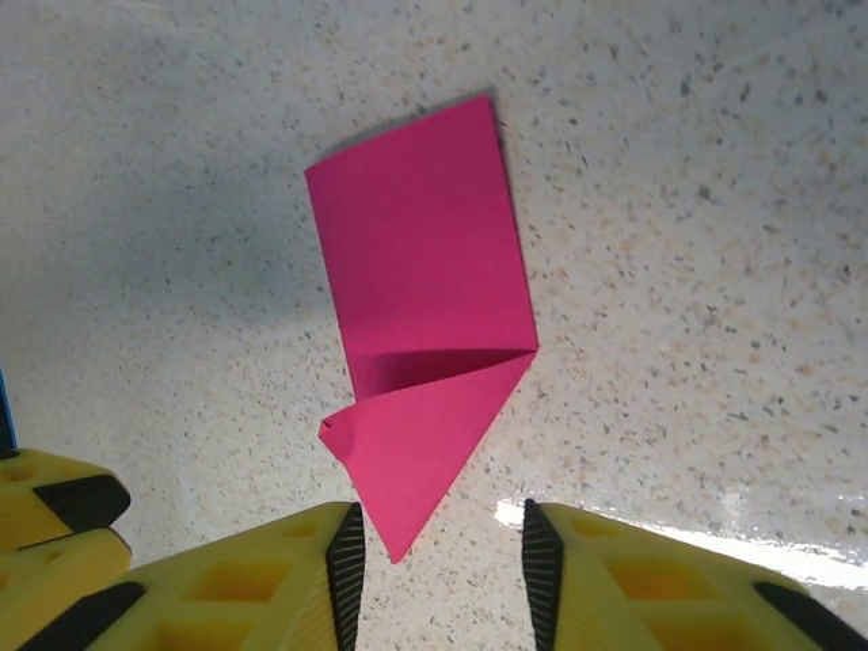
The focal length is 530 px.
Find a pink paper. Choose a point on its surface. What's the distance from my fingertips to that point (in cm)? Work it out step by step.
Where the fingertips would meet: at (443, 528), depth ≈ 9.3 cm
Pink paper: at (411, 204), depth ≈ 22.0 cm
Ahead = object depth − fingertip depth = 22.0 − 9.3 = 12.7 cm
Right of the fingertips ≈ -1.1 cm
Down from the fingertips ≈ -8.7 cm
Straight-line distance = √(ahead² + right² + down²) = √(12.7² + (-1.1)² + (-8.7)²) = 15.4 cm
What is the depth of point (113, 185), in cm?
36.9
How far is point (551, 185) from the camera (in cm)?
18.5
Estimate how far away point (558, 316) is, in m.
0.191
